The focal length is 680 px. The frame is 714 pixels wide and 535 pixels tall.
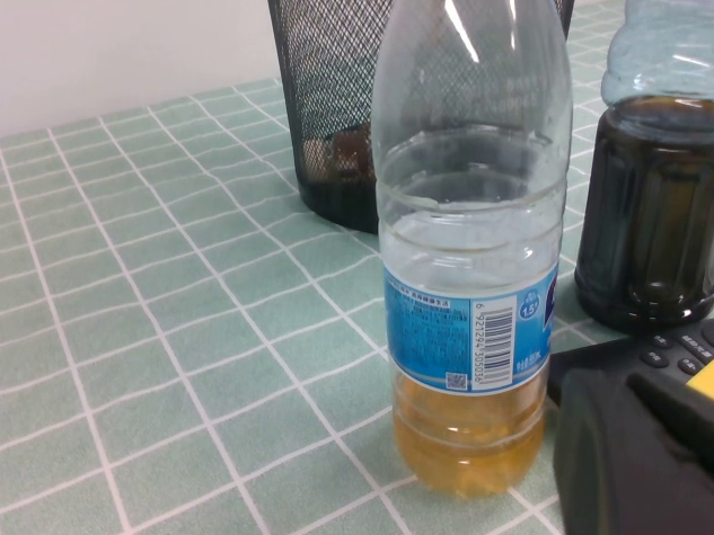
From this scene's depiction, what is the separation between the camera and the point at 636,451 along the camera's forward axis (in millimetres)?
82

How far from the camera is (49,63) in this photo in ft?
2.082

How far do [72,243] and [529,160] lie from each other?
0.351 meters

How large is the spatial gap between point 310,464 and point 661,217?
0.195 meters

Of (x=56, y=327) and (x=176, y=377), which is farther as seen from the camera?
(x=56, y=327)

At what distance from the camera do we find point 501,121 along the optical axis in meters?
0.201

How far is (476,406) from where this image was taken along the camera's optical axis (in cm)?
24.3

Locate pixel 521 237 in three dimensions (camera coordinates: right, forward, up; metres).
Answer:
(0.051, 0.213, 0.010)

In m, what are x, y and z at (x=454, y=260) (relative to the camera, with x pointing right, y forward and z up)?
(0.031, 0.215, 0.002)

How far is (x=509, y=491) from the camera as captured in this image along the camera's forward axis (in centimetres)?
26.9

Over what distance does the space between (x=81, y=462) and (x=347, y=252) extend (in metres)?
0.198

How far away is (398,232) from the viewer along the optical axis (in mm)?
220

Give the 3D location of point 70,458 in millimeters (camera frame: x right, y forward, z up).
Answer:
(-125, 299, -84)

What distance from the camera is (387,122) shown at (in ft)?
0.685

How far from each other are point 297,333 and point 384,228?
148 millimetres

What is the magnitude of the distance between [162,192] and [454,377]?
0.350m

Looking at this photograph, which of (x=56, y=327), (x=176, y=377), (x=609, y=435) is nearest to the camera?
(x=609, y=435)

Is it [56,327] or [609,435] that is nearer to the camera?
[609,435]

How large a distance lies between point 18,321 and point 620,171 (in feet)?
1.088

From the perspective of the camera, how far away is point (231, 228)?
0.465 meters

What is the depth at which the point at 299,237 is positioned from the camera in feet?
1.471

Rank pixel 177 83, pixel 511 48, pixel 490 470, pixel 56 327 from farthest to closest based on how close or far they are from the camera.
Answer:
pixel 177 83 > pixel 56 327 > pixel 490 470 > pixel 511 48

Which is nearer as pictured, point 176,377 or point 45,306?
point 176,377
